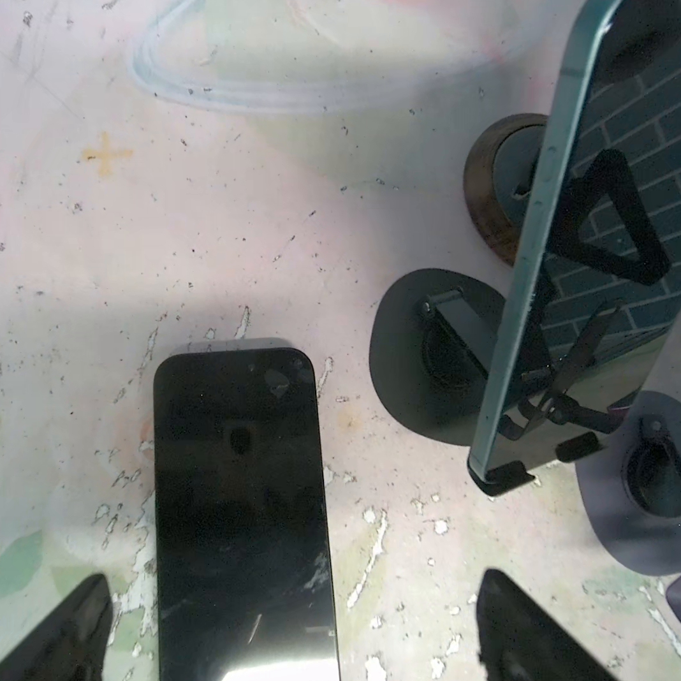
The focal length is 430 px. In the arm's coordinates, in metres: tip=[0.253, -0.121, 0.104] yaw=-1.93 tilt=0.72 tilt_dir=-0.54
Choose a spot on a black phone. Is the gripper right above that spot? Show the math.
Black phone: pixel (241, 523)
Going straight down, the gripper lands at: (252, 527)
Error right in the image ≈ -0.005 m
Error up in the image ≈ 0.001 m
Image right, in the arm's axes = (cos(yaw), sin(yaw)) = (cos(-1.93), sin(-1.93)) = (-0.352, -0.936)
Image up, in the arm's axes = (-sin(yaw), cos(yaw)) = (0.936, -0.352)
Move = error right × image right + error up × image up = -0.005 × (-0.352, -0.936) + 0.001 × (0.936, -0.352) = (0.003, 0.004) m
New position = tip + move = (0.253, -0.121) + (0.003, 0.004) = (0.256, -0.117) m
Length of the move = √(0.003² + 0.004²) = 0.005 m
Lined up (within 0.02 m)? 0.005 < 0.02, so yes
